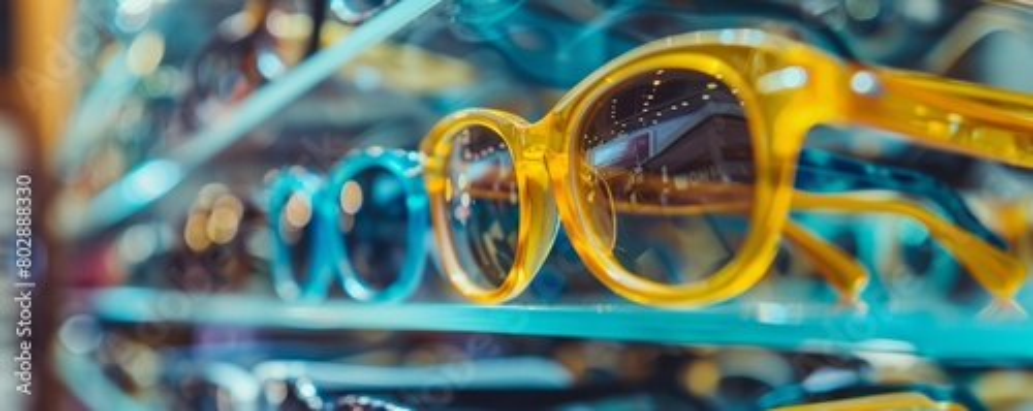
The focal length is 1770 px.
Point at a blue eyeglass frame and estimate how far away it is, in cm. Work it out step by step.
Position in the image: (335, 240)
Endpoints: (273, 277), (422, 180)
Apparent size = √((422 - 273)² + (277 - 180)²) = 178 px
Physical size ≈ 6.0 cm
Distance from the camera = focal length · physical size / apparent size = 1770 · 6.0 / 178 = 59.7 cm
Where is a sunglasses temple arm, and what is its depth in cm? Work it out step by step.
Position in the image: (943, 232)
Endpoints: (794, 193), (1025, 277)
Apparent size = √((1025 - 794)² + (277 - 193)²) = 246 px
Physical size ≈ 5.6 cm
Distance from the camera = focal length · physical size / apparent size = 1770 · 5.6 / 246 = 40.3 cm
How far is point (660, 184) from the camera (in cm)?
41.9
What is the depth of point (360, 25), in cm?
58.6
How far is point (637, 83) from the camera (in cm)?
42.1
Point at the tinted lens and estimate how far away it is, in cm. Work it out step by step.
Position in the image: (668, 174)
Endpoints: (662, 71), (672, 281)
Apparent size = √((672 - 662)² + (281 - 71)²) = 210 px
Physical size ≈ 5.0 cm
Distance from the camera = focal length · physical size / apparent size = 1770 · 5.0 / 210 = 42.1 cm
